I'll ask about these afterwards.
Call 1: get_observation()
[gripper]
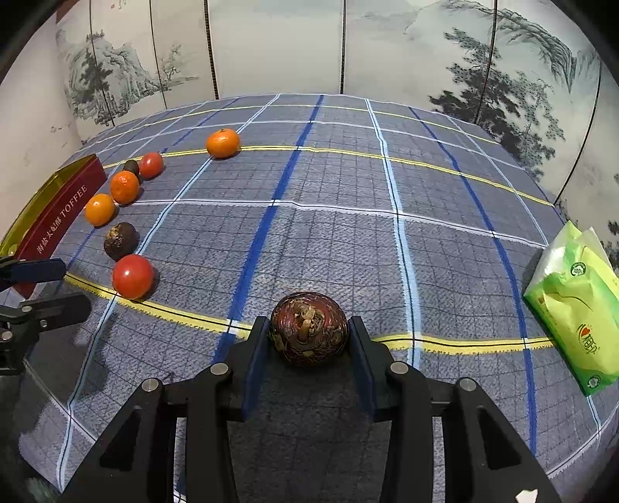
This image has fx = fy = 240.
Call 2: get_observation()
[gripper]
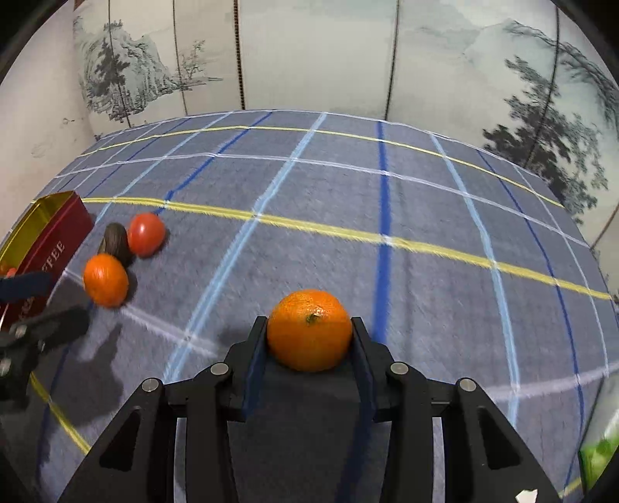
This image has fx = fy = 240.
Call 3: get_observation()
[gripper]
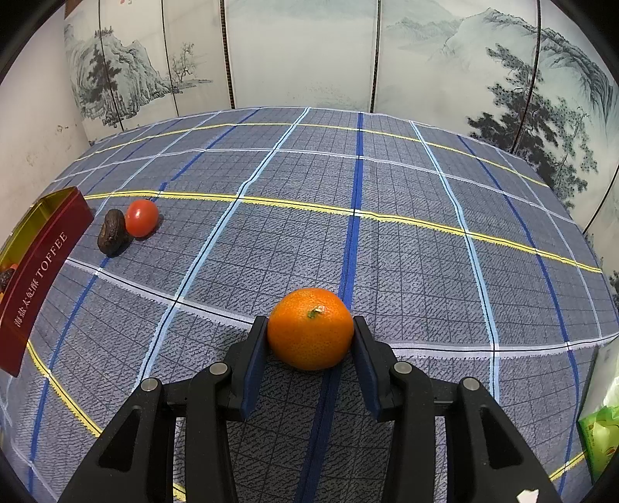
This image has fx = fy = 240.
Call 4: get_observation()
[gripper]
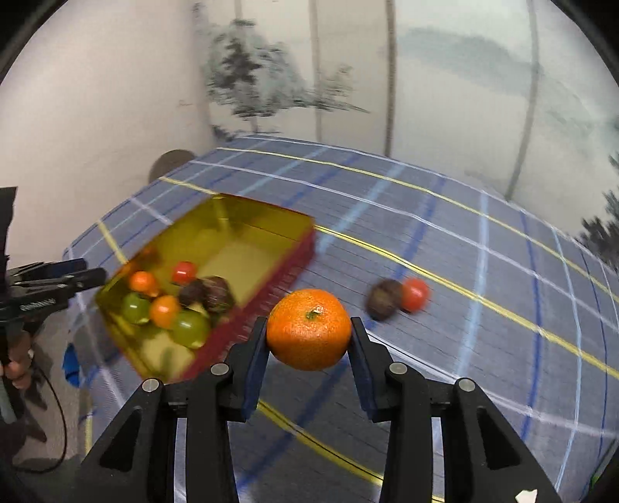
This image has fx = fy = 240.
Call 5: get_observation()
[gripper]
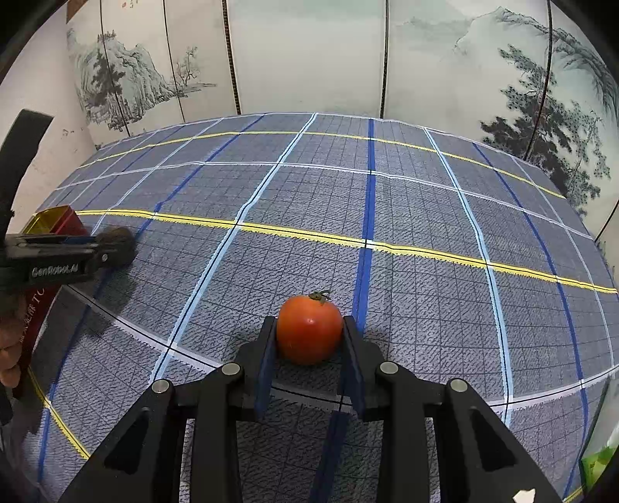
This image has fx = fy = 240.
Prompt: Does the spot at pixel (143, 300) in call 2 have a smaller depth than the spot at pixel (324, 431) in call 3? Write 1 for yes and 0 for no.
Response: 0

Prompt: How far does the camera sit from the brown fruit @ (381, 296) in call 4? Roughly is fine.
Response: 21 cm

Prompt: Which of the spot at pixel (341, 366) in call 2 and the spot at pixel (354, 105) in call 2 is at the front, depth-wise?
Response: the spot at pixel (341, 366) in call 2

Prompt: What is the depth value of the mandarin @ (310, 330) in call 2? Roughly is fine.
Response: 10 cm

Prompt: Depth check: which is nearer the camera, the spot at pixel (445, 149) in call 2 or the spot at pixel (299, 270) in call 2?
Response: the spot at pixel (299, 270) in call 2

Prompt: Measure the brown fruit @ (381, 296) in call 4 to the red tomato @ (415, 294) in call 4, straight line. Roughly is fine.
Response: 3 cm

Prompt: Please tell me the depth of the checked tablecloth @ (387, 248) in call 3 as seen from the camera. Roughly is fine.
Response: 16 cm

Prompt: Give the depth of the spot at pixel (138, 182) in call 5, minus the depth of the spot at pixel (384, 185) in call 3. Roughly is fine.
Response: 5 cm

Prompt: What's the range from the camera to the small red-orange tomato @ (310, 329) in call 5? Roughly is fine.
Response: 10 cm

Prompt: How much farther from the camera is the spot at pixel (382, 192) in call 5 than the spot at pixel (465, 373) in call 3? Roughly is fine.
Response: 11 cm

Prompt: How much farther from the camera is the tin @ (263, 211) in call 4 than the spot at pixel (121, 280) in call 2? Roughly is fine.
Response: 18 cm

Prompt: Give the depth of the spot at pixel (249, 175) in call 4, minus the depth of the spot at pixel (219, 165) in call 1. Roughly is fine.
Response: 24 cm

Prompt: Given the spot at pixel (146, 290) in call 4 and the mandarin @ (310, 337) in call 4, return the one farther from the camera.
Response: the spot at pixel (146, 290) in call 4

